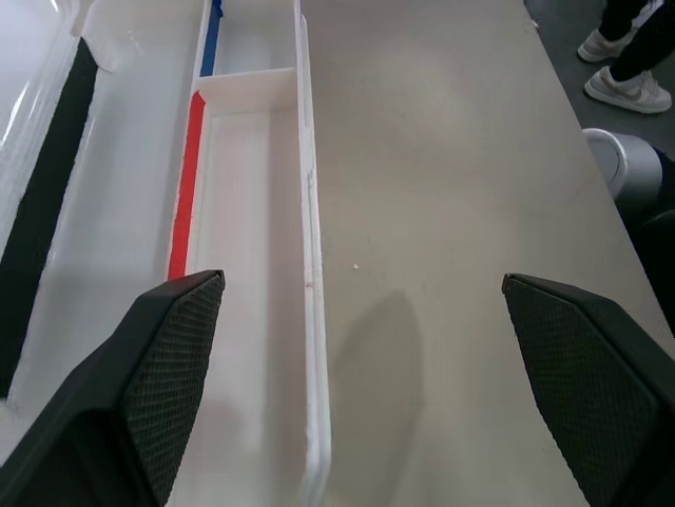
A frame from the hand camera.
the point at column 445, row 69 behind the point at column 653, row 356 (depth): 5.1 inches
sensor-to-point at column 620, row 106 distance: 46.8 inches
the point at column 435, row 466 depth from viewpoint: 4.4 inches
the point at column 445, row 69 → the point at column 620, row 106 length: 51.3 inches
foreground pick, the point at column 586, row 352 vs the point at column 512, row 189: The point at column 586, row 352
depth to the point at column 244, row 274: 5.3 inches
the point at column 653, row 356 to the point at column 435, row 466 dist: 2.7 inches
